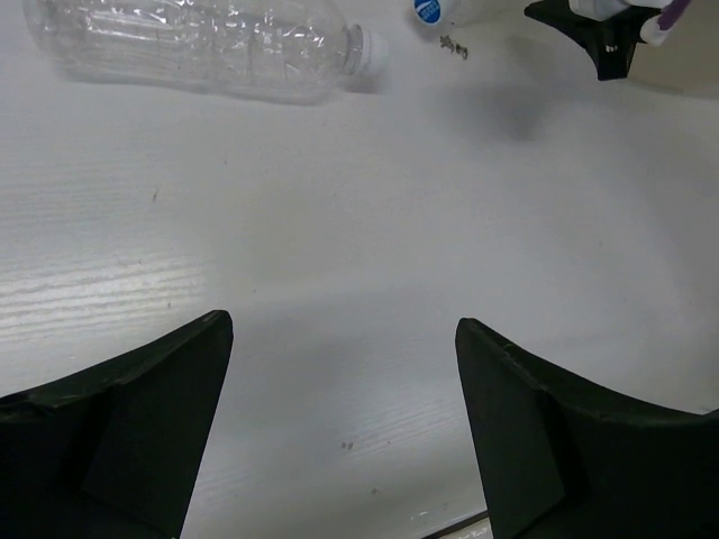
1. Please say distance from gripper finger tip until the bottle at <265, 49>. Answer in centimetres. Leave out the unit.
21.5
